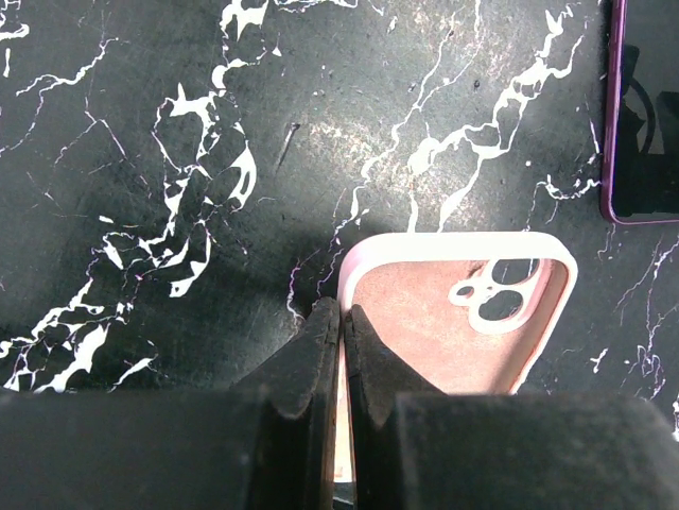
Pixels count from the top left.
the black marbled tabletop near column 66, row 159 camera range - 20.3 centimetres.
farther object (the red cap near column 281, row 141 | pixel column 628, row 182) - Red cap not visible.
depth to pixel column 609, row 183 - 24.4 centimetres.
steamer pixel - Not in frame.
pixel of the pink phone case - column 448, row 319
